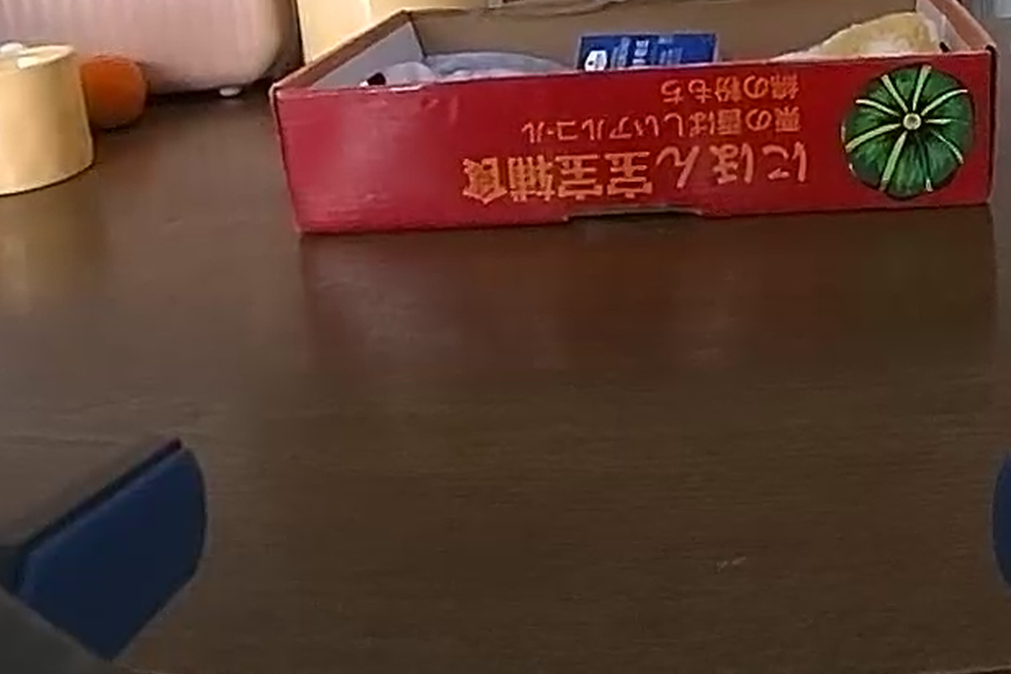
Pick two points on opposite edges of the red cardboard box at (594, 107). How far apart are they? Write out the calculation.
Physical span ≈ 33.4 cm
Opposite edges: (276, 120), (994, 92)
Span in the image = √((994 − 276)² + (120 − 92)²) = 719 px
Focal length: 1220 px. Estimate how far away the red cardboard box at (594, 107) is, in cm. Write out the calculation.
Depth = focal length × physical span ÷ span in the image = 1220 × 33.4 ÷ 719 = 56.7 cm
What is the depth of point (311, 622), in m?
0.28
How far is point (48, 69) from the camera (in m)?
0.71
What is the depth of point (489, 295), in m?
0.48
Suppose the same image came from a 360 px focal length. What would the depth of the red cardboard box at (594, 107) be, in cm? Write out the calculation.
Depth = focal length × physical span ÷ span in the image = 360 × 33.4 ÷ 719 = 16.7 cm
